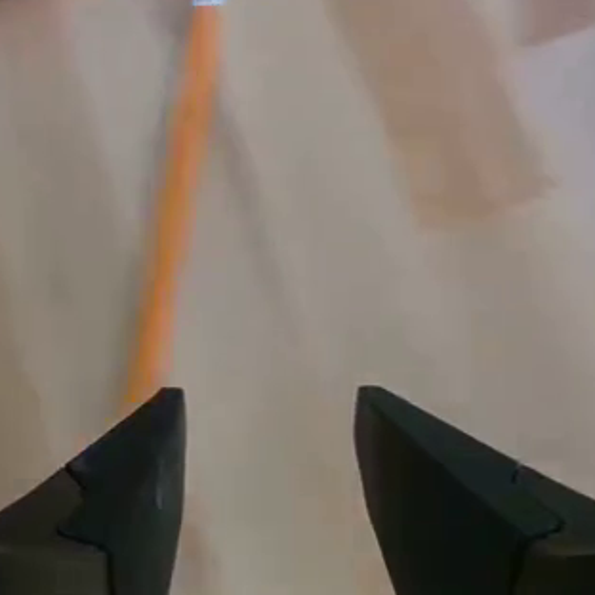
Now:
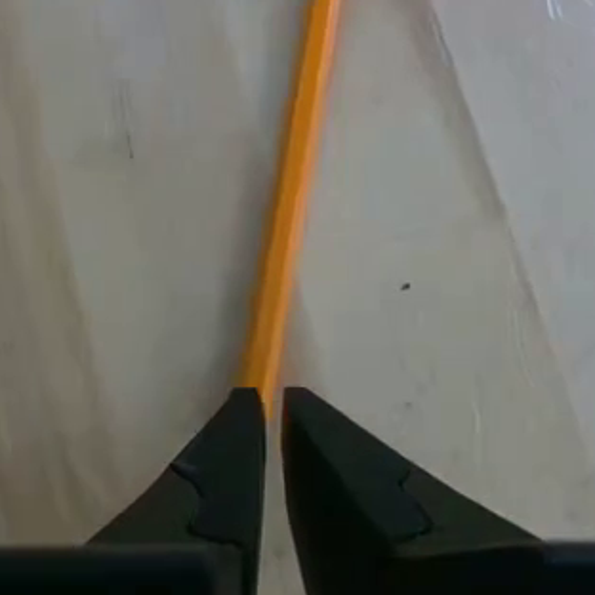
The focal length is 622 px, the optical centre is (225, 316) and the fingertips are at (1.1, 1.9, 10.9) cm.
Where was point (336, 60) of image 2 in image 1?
[191, 208]
